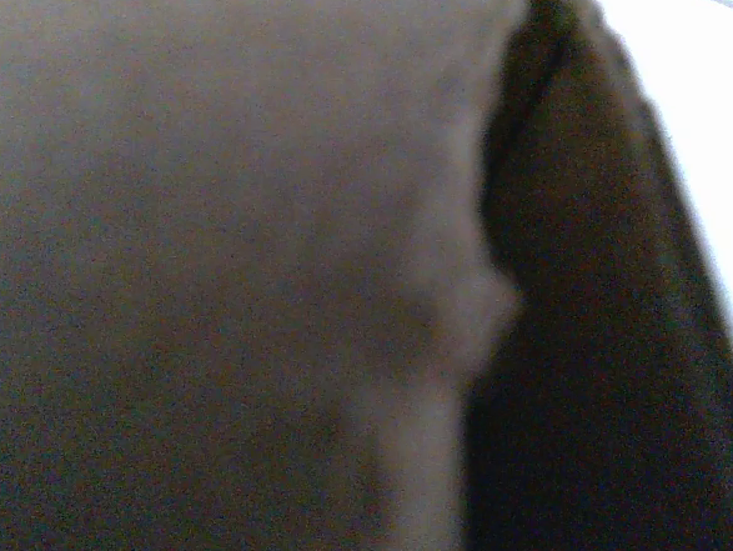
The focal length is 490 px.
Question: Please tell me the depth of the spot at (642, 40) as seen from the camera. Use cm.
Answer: 27.2 cm.

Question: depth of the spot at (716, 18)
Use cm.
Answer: 28.7 cm.

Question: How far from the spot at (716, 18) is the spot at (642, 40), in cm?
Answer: 5.9 cm.

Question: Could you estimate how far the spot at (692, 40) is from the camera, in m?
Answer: 0.277 m.

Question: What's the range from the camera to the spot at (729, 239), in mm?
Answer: 223 mm.

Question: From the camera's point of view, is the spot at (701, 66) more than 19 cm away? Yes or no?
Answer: Yes.

